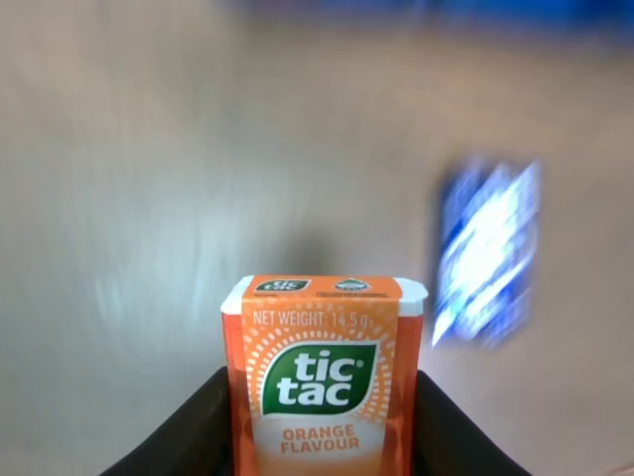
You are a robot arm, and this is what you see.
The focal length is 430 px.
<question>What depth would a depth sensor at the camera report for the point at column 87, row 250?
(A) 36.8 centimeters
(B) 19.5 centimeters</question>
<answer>B</answer>
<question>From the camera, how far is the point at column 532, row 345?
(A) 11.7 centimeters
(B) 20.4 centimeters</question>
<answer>B</answer>
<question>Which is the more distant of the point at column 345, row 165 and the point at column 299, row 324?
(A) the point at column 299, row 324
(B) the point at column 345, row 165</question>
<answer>B</answer>
